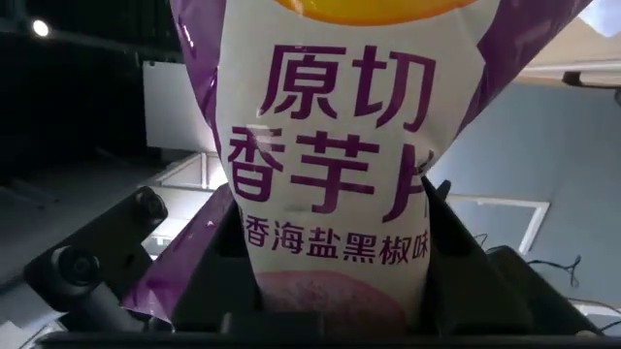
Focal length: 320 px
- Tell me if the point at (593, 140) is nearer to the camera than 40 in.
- no
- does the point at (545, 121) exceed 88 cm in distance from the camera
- yes
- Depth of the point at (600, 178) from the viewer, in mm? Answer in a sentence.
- The estimated depth of the point at (600, 178) from the camera is 1292 mm.
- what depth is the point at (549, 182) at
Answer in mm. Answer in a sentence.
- In camera coordinates, the point at (549, 182) has a depth of 1537 mm.
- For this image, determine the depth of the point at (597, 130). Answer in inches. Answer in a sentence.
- From where the picture was taken, the point at (597, 130) is about 51.8 in away.
